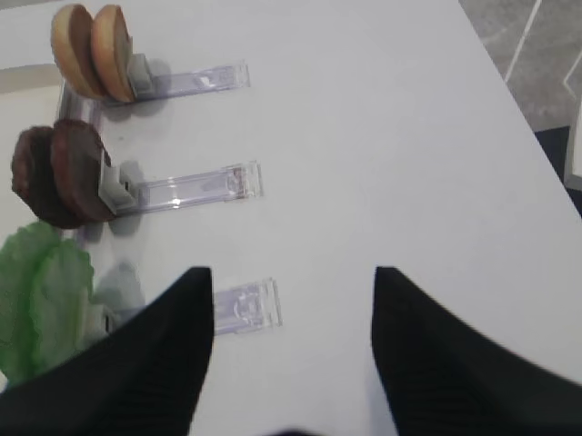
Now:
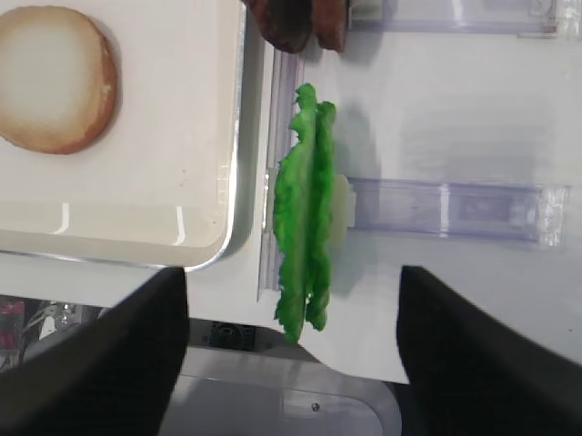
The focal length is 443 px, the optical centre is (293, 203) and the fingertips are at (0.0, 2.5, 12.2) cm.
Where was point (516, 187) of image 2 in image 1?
[239, 288]
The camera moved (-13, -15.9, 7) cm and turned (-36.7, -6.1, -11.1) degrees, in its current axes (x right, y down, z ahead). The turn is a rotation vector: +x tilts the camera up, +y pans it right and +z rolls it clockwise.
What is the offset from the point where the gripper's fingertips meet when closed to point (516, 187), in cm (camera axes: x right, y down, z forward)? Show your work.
Match in image 1: (239, 288)
Lens distortion: small
With the camera's turn undone = (239, 288) rotated by (36.7, 6.1, 11.1) degrees = (298, -18)
Disparity in x = 298 - 516 = -218 px
Pixels from centre = 298 - 293 = 5 px
Depth = (focal length * move right - pixels from centre * move ahead) / disparity = (443 * (-13) - 5 * 7) / (-218) = (-5759 - 35) / (-218) = -5794 / (-218) = 26.6 cm
Right of the camera ~ 13.2 cm
Down from the camera ~ -1.0 cm
From the fingertips = (right, down, depth) - fingertips = (13.2, -1.0, 26.6) - (0.0, 2.5, 12.2) = (13.2, -3.5, 14.4) cm
Between the fingers? no
